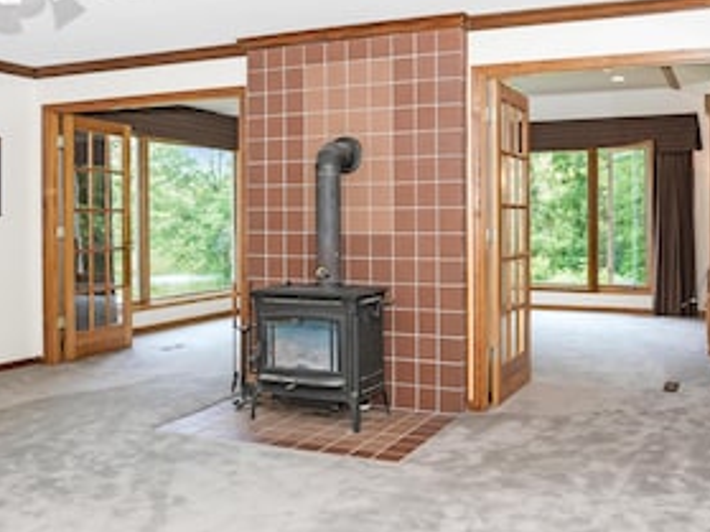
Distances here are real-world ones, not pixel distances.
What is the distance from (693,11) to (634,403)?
2.30m

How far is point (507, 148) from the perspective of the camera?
4988 mm

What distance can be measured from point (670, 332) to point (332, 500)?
226 inches

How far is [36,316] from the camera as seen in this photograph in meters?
6.43

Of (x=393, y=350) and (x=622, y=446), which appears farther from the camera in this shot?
(x=393, y=350)

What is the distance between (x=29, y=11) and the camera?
450 cm

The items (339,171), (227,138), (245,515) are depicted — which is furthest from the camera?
(227,138)

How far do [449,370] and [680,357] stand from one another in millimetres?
2777

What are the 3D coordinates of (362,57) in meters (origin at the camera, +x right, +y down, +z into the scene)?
(0.05, -1.27, 4.87)

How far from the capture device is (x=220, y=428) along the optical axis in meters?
4.41

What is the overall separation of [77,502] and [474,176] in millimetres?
2723

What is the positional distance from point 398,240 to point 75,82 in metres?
3.01

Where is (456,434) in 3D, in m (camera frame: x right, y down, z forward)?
(0.54, 0.88, 4.26)

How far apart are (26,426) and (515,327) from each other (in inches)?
118

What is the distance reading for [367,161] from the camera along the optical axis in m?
4.90

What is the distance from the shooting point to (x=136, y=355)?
22.2ft

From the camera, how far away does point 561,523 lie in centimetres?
301

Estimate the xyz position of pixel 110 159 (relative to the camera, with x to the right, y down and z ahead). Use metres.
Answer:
(-2.12, -0.93, 6.99)

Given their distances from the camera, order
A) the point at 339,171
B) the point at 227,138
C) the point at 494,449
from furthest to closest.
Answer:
1. the point at 227,138
2. the point at 339,171
3. the point at 494,449

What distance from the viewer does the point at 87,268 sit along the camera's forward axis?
6694 mm

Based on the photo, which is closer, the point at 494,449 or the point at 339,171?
the point at 494,449

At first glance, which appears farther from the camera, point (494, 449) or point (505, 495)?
point (494, 449)

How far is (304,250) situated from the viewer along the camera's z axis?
201 inches
